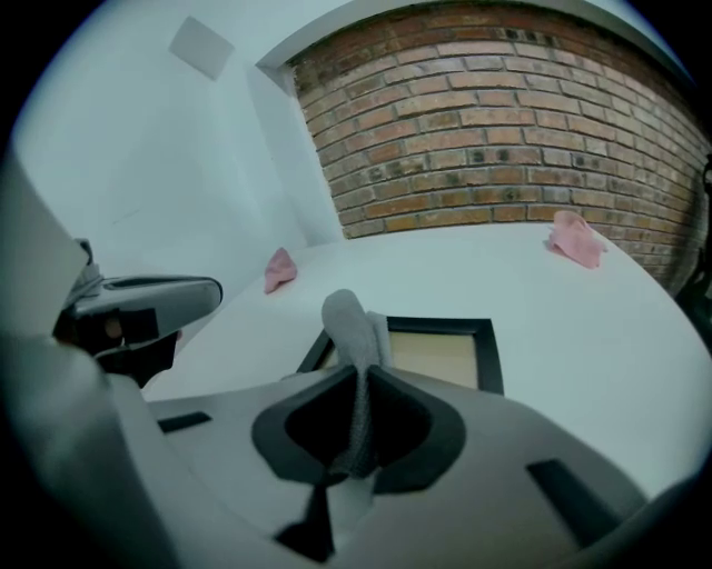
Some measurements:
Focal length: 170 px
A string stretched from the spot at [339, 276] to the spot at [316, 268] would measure three inches.
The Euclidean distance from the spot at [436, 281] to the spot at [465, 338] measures four inches.
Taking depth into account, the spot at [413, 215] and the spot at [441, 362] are twenty-one inches apart.
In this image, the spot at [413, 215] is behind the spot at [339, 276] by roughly ten inches.
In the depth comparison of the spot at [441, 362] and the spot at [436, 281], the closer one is the spot at [441, 362].
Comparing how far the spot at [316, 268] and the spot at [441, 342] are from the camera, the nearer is the spot at [441, 342].
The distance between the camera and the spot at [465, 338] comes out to five inches.
